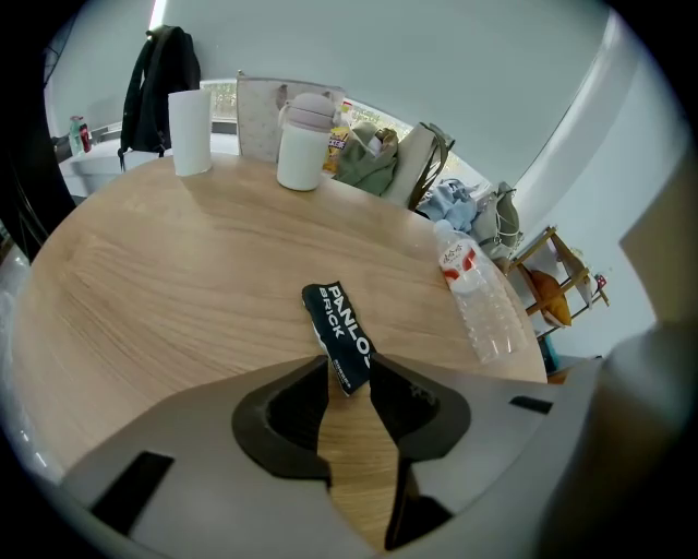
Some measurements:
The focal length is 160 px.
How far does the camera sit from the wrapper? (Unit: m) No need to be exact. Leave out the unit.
0.12
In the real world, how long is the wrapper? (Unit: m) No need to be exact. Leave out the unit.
0.09
